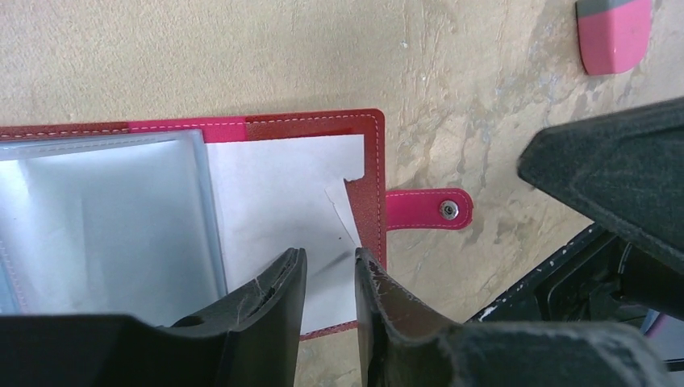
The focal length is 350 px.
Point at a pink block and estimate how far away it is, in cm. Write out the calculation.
Position in the image: (614, 36)
Edge pixels: (578, 37), (649, 37)
Span in the image = 649 − 578 = 71 px
Physical span ≈ 4.5 cm
Depth = focal length × physical span / span in the image = 350 × 4.5 / 71 = 22.2 cm
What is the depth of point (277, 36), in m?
0.145
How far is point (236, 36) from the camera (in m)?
0.139
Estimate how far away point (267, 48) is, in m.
0.144
